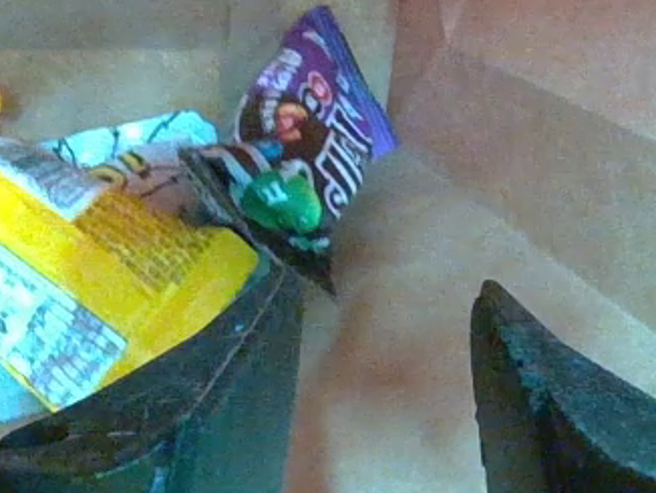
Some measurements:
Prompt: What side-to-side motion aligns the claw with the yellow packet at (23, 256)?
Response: left by 0.09 m

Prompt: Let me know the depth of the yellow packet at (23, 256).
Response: 0.20 m

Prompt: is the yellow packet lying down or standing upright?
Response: It's lying down.

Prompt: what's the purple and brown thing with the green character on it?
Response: a small snack packet

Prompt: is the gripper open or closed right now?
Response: The gripper is open, with a gap between its two jaws.

